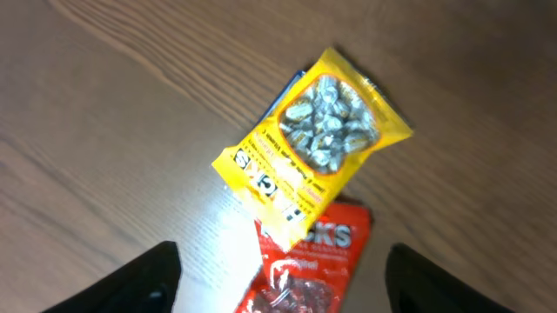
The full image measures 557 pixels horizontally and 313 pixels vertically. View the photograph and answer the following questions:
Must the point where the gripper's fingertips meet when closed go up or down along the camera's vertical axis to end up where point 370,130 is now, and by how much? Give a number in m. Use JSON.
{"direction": "up", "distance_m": 0.057}

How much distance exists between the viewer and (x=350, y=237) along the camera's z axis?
0.271 m

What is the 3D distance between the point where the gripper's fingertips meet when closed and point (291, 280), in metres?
0.194

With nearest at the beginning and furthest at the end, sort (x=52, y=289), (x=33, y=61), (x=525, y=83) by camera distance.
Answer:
(x=525, y=83) → (x=33, y=61) → (x=52, y=289)

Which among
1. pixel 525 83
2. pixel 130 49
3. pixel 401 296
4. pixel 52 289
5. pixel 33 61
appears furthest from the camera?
pixel 52 289

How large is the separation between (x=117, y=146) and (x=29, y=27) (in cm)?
18.8

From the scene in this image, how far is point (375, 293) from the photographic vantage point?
0.299m

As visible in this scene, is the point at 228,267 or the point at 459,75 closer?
the point at 459,75

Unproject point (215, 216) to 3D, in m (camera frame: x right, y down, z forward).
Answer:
(-0.075, 0.069, 0.326)

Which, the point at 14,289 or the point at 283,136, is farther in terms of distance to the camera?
the point at 14,289

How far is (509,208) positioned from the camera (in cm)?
26.4

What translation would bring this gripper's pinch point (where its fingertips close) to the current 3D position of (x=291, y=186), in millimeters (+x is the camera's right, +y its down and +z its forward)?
(11, -8, 156)

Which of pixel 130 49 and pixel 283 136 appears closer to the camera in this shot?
pixel 283 136

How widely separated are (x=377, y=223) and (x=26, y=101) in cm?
45.7

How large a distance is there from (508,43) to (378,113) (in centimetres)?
13.1

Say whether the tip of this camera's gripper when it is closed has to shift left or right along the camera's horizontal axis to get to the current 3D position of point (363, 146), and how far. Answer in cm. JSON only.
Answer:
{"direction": "right", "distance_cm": 7.5}

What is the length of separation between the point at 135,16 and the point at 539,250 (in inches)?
18.93

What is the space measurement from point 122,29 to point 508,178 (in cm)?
43.5

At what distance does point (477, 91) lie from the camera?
0.259m

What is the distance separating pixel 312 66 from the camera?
0.849 ft

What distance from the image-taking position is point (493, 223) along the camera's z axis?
26.8 cm

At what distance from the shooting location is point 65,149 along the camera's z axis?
1.175 feet

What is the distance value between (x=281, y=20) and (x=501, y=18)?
200 millimetres

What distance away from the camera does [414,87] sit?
0.269m

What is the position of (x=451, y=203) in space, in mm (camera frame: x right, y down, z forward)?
(166, 46, 274)

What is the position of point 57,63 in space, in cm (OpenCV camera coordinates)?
(-27.6, -11.5, 34.6)

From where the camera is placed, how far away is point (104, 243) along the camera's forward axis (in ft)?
1.190
